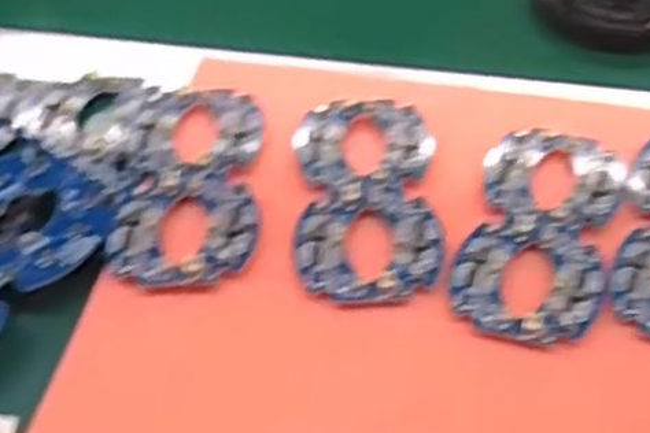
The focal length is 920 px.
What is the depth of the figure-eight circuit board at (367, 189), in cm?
43.1
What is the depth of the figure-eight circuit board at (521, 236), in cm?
42.3
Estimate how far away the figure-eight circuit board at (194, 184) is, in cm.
43.5
